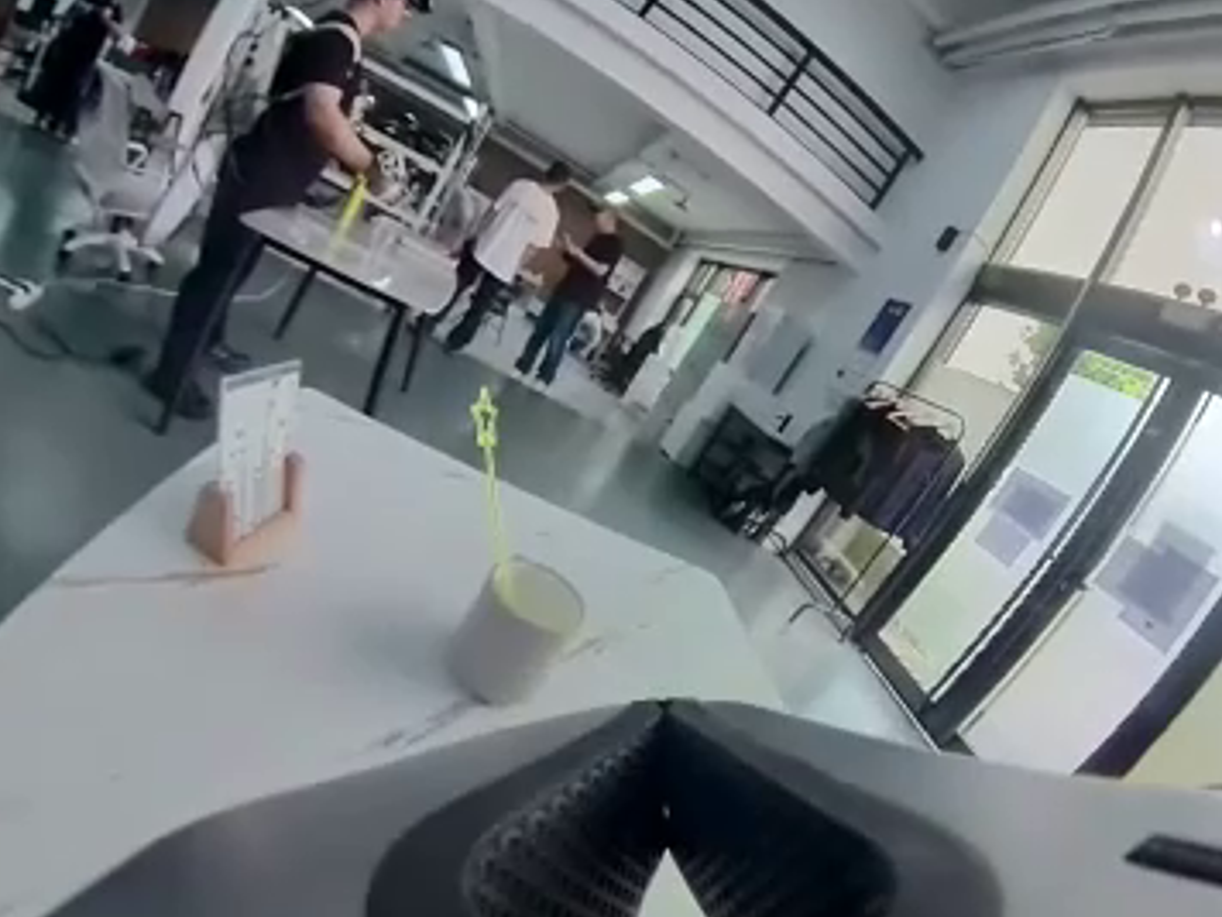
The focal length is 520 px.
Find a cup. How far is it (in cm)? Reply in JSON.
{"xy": [526, 616], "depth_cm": 36.2}
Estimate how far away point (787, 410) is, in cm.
424.3
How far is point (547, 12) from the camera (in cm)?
294.5
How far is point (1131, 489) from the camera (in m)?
2.056
